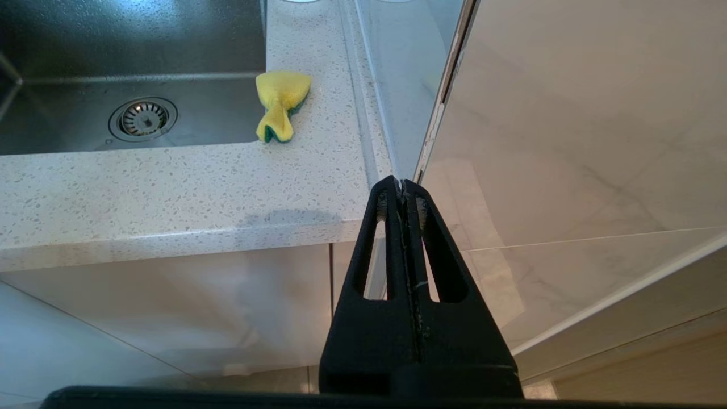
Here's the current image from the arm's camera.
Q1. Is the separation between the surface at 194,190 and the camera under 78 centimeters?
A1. Yes

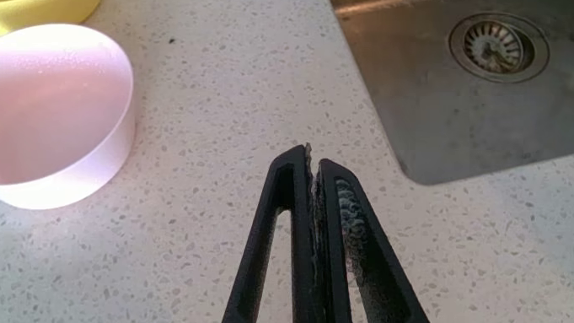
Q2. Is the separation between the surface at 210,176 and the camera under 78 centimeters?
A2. Yes

